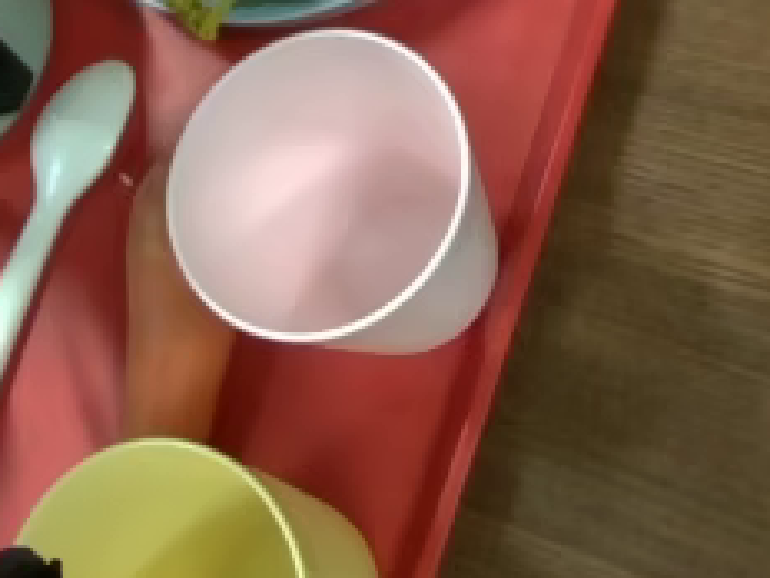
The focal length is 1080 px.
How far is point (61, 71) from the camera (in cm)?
38.9
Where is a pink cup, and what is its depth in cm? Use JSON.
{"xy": [333, 234], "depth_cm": 32.8}
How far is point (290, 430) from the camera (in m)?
0.33
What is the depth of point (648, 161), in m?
0.32
